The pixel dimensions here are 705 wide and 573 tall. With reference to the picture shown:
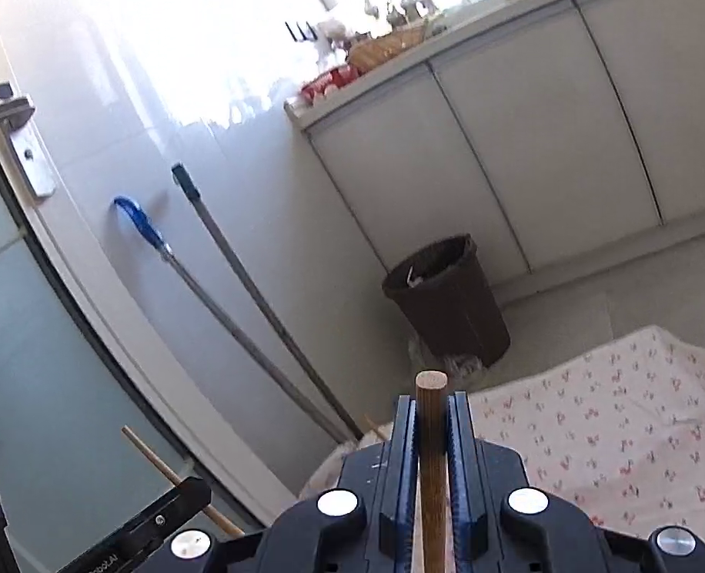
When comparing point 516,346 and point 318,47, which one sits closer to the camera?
point 516,346

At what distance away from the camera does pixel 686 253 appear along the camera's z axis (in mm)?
1045

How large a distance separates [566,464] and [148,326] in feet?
1.80

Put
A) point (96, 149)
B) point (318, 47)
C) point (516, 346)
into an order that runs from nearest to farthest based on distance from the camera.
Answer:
point (96, 149)
point (516, 346)
point (318, 47)

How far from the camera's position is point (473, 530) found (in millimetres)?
70

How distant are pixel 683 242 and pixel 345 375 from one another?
98.7 centimetres

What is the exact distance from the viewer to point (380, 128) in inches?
48.26

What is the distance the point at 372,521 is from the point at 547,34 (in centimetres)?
117.8

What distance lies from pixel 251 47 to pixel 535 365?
3.775 ft

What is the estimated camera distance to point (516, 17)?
3.143ft

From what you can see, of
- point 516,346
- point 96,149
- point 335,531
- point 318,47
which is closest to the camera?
point 335,531

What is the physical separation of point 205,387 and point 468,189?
0.84m

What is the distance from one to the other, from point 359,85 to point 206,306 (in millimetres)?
736

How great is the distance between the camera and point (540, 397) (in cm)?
58.0

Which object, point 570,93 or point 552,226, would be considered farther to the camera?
point 552,226

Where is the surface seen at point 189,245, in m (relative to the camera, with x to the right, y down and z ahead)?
(-0.309, -0.077, 0.858)

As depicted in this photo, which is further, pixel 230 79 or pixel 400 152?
pixel 400 152

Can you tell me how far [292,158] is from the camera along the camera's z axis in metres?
1.23

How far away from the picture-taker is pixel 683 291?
93.7 cm

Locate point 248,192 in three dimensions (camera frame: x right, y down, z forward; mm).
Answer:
(-240, -209, 1047)

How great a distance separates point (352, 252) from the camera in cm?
132.8

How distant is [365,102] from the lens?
1205mm

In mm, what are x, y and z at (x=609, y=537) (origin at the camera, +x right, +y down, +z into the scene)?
(42, 43, 63)
